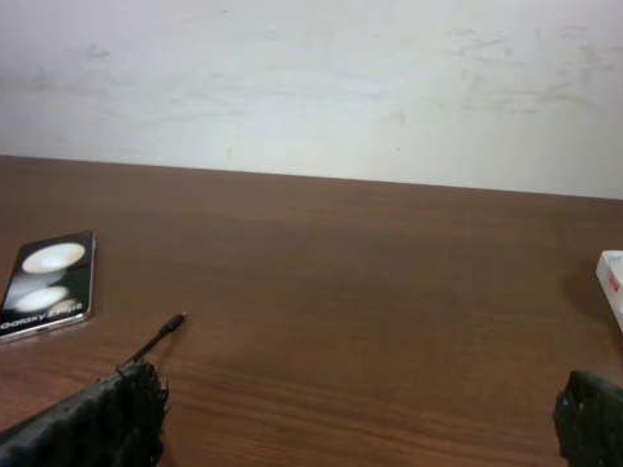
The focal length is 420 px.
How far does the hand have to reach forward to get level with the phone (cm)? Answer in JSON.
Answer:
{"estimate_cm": 24.6}
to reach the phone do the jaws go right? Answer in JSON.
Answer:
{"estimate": false}
